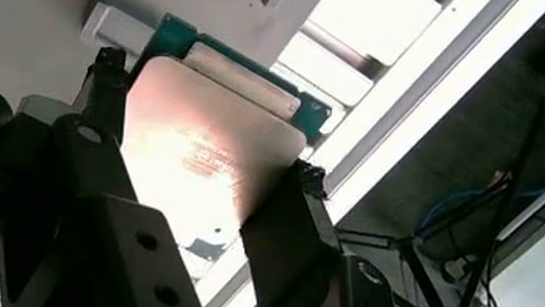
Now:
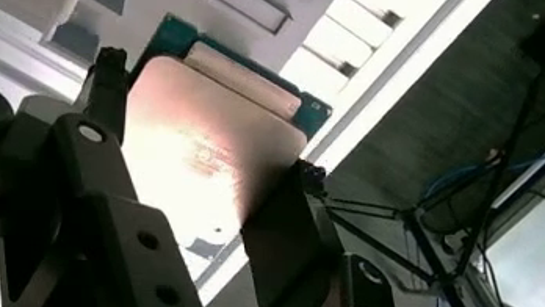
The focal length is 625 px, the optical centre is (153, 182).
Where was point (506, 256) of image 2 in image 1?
[512, 289]
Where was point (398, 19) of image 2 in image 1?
[383, 68]
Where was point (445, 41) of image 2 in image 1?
[450, 98]
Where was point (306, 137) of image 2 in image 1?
moved
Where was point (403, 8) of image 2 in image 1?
[389, 53]
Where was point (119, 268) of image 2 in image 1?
on the gripper
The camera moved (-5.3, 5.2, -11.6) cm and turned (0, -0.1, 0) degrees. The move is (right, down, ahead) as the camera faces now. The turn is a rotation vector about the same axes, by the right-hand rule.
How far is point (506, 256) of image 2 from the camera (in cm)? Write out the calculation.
Same point in image 1: (512, 289)
Lens distortion: small
With the camera's turn undone = (512, 289) rotated by (0, 0.1, 0) degrees = (513, 289)
Parallax in y = 289 - 256 = 33 px
Pixels from centre = 289 - 182 = 107 px
Depth = (focal length · move down - pixels from centre · move ahead) / parallax = (625 · 5.2 - 107 · (-11.6)) / 33 = (3250 - (-1241.2)) / 33 = 4491.2 / 33 = 136.1 cm
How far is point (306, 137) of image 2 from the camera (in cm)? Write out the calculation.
Same point in image 1: it moved, so can't triangulate
Depth ≈ 14.1 cm
